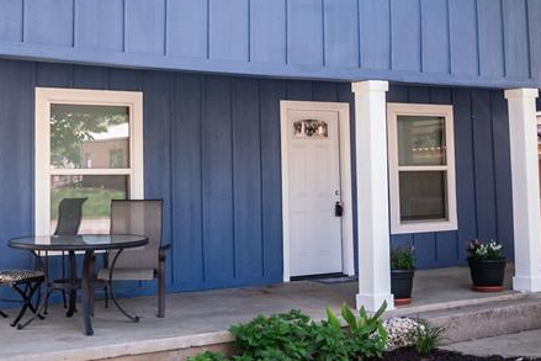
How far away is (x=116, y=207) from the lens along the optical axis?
23.9ft

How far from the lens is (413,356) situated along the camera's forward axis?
23.2 ft

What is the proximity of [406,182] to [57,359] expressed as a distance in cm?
569

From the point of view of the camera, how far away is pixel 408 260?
7582mm

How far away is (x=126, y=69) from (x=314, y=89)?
2.33 meters

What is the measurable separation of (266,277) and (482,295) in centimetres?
215

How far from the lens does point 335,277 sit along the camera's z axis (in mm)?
9686

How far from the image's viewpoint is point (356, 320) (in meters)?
6.97

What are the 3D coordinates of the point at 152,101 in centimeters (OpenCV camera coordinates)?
(-113, -76, 832)

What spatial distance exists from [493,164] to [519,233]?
110 inches

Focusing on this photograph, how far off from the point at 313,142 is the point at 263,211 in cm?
103

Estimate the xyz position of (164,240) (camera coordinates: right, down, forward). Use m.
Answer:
(-1.02, 0.57, 8.43)

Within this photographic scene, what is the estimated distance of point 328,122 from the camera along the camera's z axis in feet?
31.9

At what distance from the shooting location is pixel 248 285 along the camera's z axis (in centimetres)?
901

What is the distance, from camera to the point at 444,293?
8384mm

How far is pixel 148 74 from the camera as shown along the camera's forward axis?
8309 millimetres

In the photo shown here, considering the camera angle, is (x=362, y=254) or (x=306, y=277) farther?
(x=306, y=277)

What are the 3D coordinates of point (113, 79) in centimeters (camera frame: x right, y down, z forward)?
(-147, -95, 810)

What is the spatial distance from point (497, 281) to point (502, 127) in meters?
3.36
